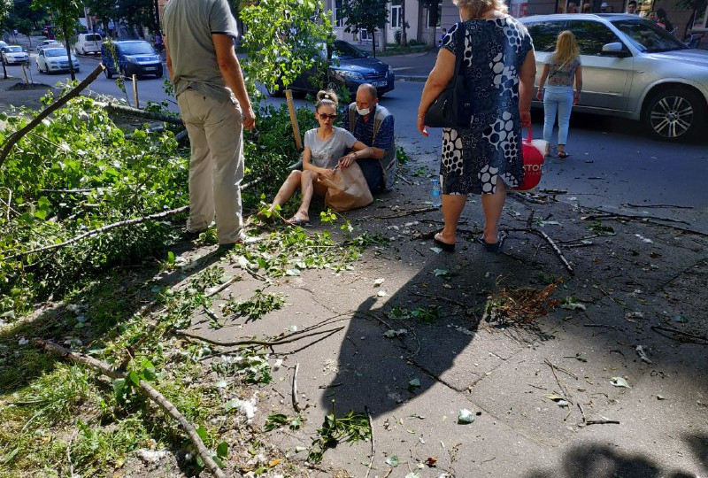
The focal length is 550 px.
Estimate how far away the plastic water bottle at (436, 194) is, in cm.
611.3
